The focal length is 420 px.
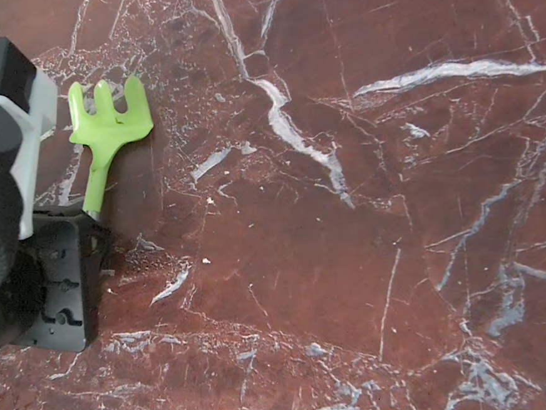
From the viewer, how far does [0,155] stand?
10.8 cm

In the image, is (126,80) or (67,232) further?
(126,80)

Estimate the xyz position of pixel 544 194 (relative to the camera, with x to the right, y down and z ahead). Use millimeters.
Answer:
(144, -5, 269)

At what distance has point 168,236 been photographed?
0.294 m

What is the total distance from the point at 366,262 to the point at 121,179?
18.5cm

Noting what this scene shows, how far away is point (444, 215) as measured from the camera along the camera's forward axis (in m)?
0.272

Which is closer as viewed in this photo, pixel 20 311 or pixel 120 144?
pixel 20 311

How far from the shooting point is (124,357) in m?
0.273

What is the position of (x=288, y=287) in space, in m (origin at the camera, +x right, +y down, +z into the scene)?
(0.007, 0.048, 0.272)

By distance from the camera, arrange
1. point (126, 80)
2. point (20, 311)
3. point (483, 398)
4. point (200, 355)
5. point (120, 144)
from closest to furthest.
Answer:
point (20, 311), point (483, 398), point (200, 355), point (120, 144), point (126, 80)

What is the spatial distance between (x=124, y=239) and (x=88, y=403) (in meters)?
0.108

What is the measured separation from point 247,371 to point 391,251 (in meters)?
0.110

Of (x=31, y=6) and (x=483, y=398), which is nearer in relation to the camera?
(x=483, y=398)

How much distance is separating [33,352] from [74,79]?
0.218 metres

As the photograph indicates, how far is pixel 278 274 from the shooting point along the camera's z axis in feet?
0.904

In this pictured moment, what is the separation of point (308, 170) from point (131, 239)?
0.134m

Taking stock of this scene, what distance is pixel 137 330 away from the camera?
0.277 m

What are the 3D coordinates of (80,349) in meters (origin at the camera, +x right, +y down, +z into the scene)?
(-0.102, 0.071, 0.207)

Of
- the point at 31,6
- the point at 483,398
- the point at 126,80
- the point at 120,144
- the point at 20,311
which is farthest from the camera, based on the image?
the point at 31,6

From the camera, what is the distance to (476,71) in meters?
0.296

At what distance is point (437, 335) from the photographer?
254 mm

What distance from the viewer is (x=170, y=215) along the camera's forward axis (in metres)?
0.298

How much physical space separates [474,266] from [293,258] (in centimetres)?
9.8
